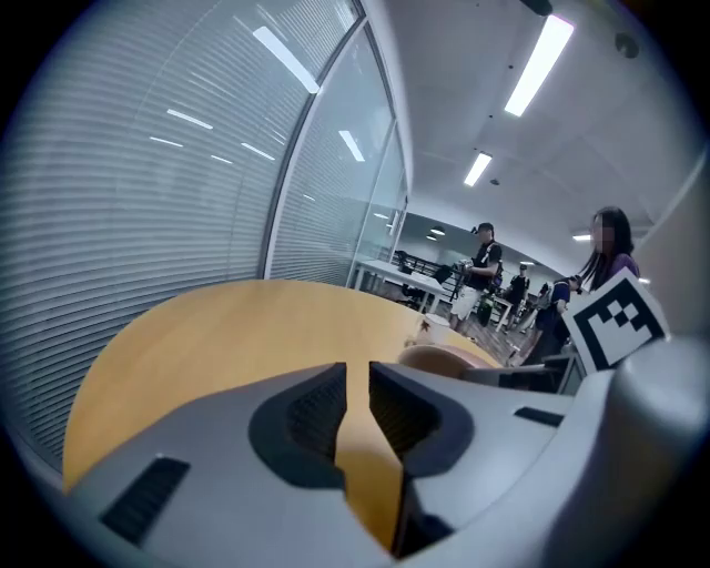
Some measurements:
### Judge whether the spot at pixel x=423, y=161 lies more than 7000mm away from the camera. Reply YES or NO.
NO.

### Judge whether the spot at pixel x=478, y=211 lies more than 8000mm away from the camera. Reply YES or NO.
NO.

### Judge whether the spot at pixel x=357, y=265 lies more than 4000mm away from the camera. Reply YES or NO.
NO.

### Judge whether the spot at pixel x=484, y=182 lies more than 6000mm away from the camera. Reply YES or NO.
NO.

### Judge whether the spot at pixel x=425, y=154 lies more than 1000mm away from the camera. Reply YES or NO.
YES.

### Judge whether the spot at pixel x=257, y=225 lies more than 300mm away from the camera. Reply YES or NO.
YES.

